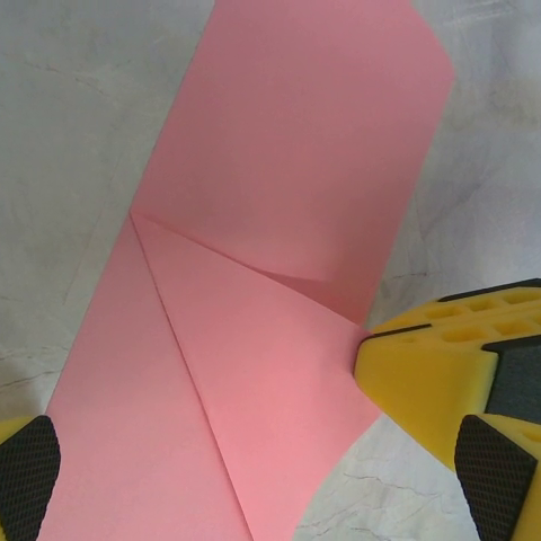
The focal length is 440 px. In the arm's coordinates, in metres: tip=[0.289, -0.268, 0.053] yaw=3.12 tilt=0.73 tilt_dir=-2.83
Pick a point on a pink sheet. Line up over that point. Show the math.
Pink sheet: at (206, 405)
Where the gripper would land: (171, 381)
Error right in the picture ≈ 0.011 m
Error up in the picture ≈ -0.011 m
Picture right, in the arm's axes = (cos(yaw), sin(yaw)) = (cos(3.12), sin(3.12)) = (-1.000, 0.022)
Picture up, in the arm's axes = (-sin(yaw), cos(yaw)) = (-0.022, -1.000)
Move = error right · picture right + error up · picture up = 0.011 · (-1.000, 0.022) + (-0.011) · (-0.022, -1.000) = (-0.011, 0.011) m
Goal = tip + move = (0.289, -0.268) + (-0.011, 0.011) = (0.278, -0.257) m
Distance to move = √((-0.011)² + 0.011²) = 0.016 m
Already lined up (within 0.02 m)? 0.016 < 0.02, so yes
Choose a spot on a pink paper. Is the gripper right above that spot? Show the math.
Pink paper: at (292, 149)
Where the gripper would land: (171, 381)
Error right in the picture ≈ 0.042 m
Error up in the picture ≈ 0.061 m
Picture right, in the arm's axes = (cos(yaw), sin(yaw)) = (cos(3.12), sin(3.12)) = (-1.000, 0.022)
Picture up, in the arm's axes = (-sin(yaw), cos(yaw)) = (-0.022, -1.000)
Move = error right · picture right + error up · picture up = 0.042 · (-1.000, 0.022) + 0.061 · (-0.022, -1.000) = (-0.043, -0.060) m
Goal = tip + move = (0.289, -0.268) + (-0.043, -0.060) = (0.246, -0.328) m
Distance to move = √((-0.043)² + (-0.060)²) = 0.074 m
Lined up (within 0.02 m)? 0.074 ≥ 0.02, so no
